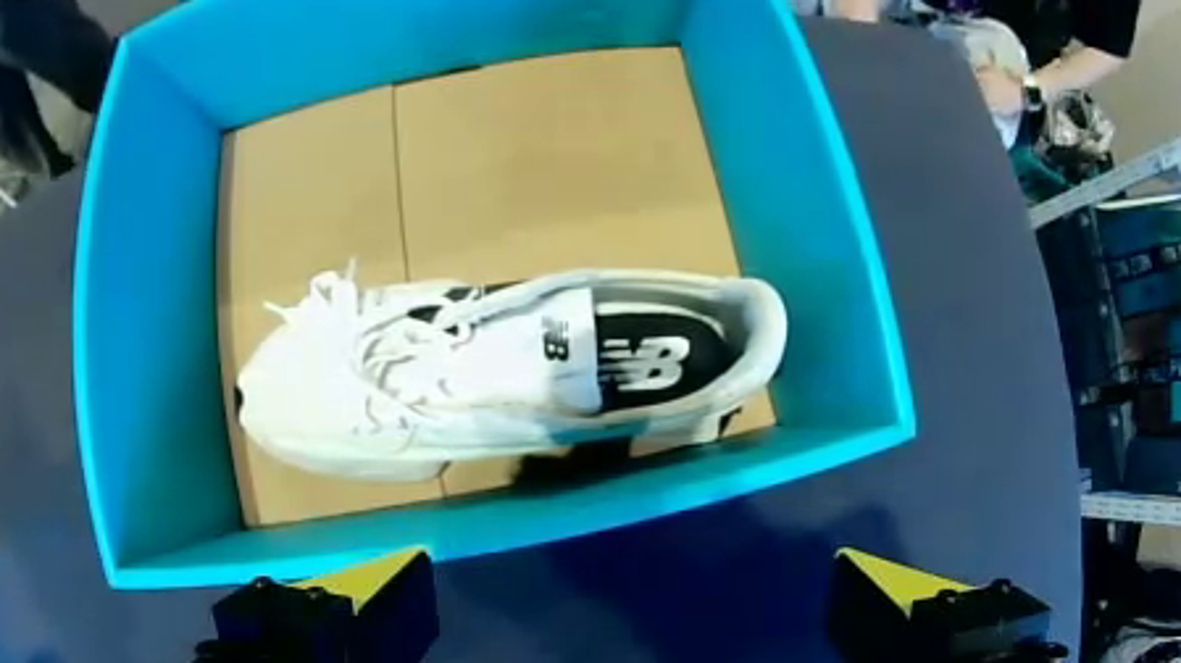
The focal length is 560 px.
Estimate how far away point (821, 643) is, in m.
0.337
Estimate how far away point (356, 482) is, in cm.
29.9
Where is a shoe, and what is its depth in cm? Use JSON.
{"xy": [395, 382], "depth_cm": 23.4}
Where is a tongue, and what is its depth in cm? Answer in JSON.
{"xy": [530, 356], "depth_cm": 22.7}
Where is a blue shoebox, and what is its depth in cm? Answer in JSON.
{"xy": [401, 6], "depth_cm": 26.0}
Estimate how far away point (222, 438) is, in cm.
28.1
